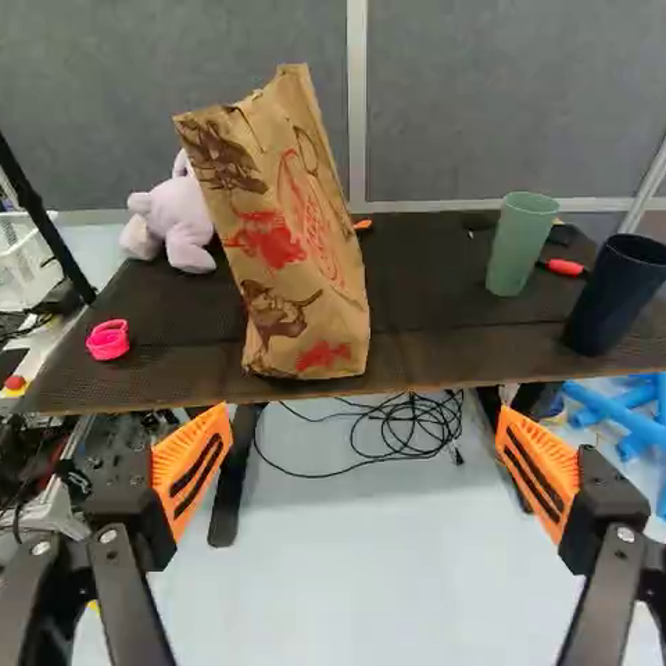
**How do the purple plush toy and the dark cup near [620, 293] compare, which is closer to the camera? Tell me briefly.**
The dark cup, by the look of it.

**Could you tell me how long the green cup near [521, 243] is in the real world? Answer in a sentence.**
It comes to about 18.4 centimeters.

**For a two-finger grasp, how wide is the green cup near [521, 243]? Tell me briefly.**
About 7.8 centimeters across.

